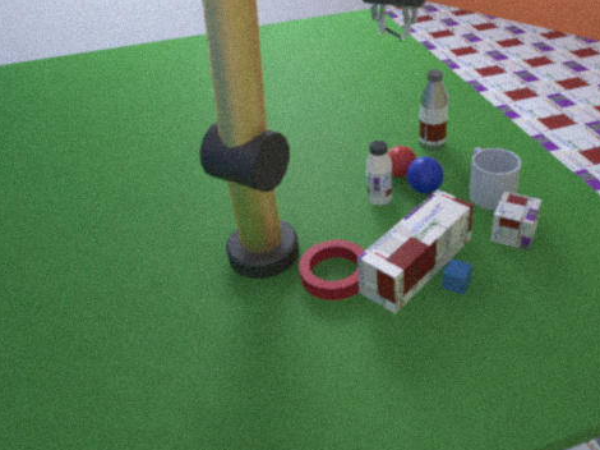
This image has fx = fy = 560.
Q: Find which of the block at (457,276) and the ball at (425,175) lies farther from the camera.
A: ball
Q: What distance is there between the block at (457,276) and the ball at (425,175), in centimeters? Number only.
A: 23.0
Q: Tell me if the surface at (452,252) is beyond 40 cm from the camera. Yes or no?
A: Yes
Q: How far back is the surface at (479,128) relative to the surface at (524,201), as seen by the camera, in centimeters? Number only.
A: 29.0
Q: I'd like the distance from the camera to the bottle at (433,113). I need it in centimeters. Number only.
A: 105.6
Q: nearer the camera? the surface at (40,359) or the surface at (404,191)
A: surface at (40,359)
